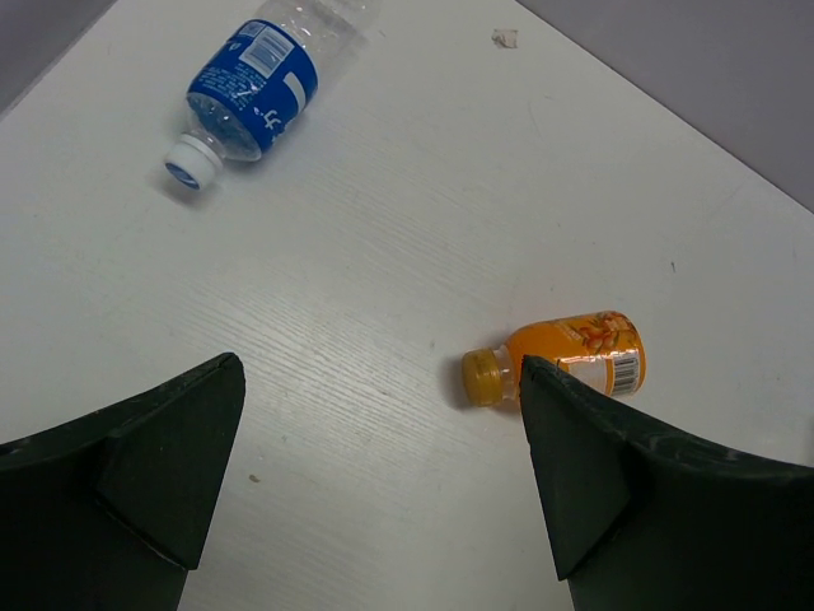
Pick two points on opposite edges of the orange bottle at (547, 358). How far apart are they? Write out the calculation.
True span ≈ 12.5 cm
Endpoints: (461, 365), (644, 351)
Apparent span = √((644 - 461)² + (365 - 351)²) = 184 px
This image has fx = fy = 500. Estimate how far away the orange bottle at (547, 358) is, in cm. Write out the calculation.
Distance = focal length · true span / apparent span = 500 · 12.5 / 184 = 34.0 cm
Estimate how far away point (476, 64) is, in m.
0.449
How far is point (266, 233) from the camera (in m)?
0.352
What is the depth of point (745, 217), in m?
0.513
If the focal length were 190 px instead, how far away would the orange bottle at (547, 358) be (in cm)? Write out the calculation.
Distance = focal length · true span / apparent span = 190 · 12.5 / 184 = 12.9 cm
